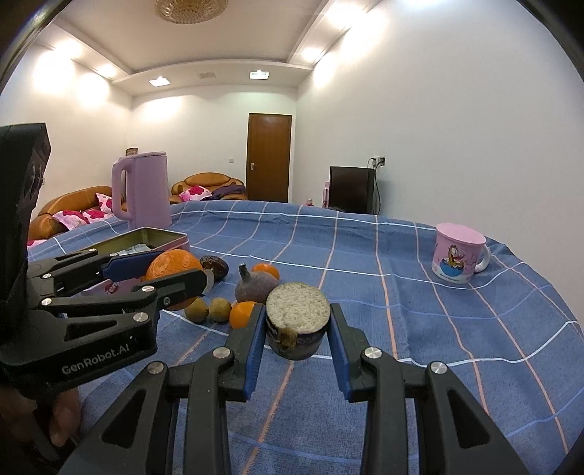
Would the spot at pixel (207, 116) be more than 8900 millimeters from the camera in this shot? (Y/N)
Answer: N
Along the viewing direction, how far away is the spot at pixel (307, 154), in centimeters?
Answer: 344.1 centimeters
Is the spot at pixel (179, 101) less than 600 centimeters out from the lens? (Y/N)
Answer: Y
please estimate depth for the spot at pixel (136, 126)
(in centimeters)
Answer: 322.5 centimeters
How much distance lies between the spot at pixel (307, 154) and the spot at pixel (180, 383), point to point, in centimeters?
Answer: 376.1 centimeters
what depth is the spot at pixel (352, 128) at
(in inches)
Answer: 77.7 inches
